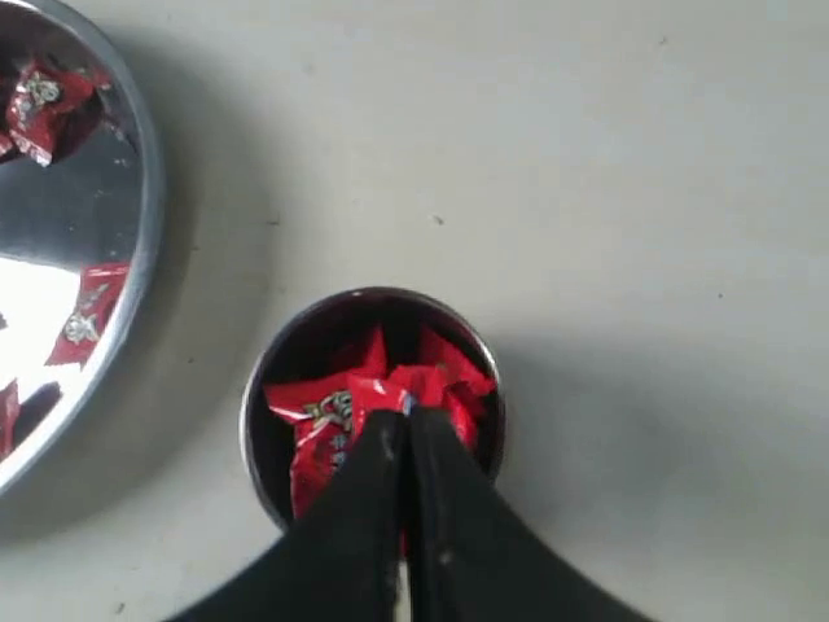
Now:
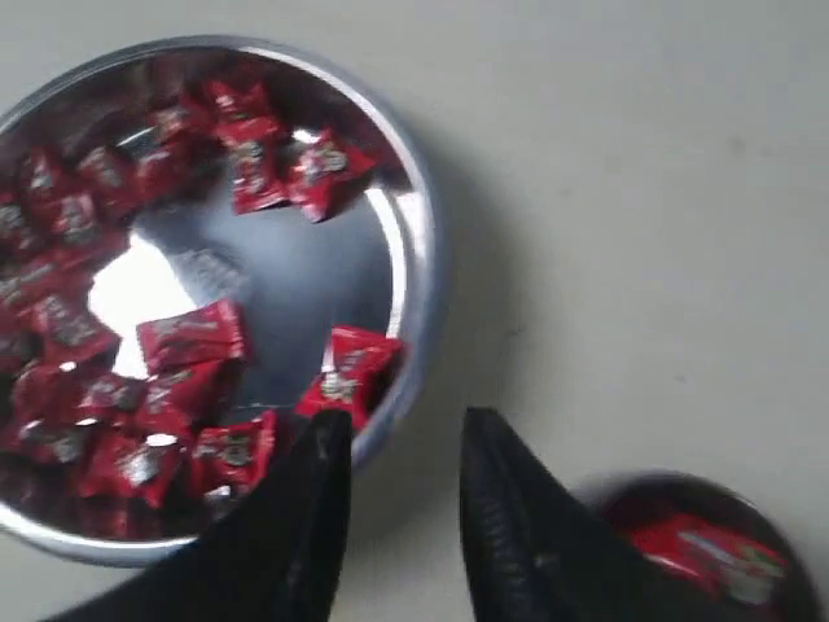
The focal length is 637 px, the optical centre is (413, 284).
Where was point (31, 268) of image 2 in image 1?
out of view
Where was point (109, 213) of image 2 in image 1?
out of view
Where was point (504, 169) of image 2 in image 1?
[243, 64]
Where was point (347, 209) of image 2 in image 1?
[83, 142]
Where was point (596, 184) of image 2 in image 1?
[339, 59]
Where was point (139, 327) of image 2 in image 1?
out of view
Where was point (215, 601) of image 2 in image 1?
on the gripper
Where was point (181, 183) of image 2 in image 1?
out of view
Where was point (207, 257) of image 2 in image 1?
out of view
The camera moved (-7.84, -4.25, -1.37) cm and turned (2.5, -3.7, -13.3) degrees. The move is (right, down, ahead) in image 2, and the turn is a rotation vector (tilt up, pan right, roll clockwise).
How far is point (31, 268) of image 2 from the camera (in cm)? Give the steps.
Same point in image 1: out of view, so can't triangulate
Depth ≈ 29.6 cm
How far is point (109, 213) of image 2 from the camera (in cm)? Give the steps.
Same point in image 1: out of view, so can't triangulate
Depth ≈ 30.8 cm
